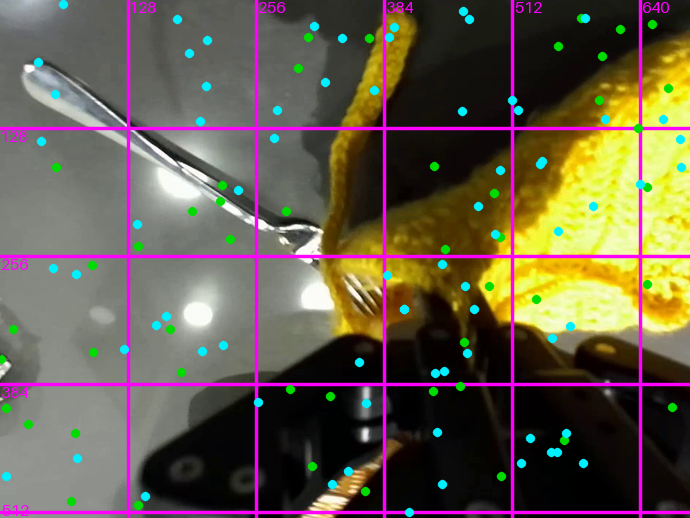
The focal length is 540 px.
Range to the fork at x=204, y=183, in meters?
0.276
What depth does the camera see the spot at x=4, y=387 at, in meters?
0.410
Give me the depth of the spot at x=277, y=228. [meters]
0.289
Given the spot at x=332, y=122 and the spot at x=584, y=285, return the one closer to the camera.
spot at x=584, y=285
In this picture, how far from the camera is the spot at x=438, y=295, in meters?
0.153
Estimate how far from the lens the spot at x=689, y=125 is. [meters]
0.179
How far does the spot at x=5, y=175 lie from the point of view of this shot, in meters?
0.286
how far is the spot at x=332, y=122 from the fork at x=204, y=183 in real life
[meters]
0.076
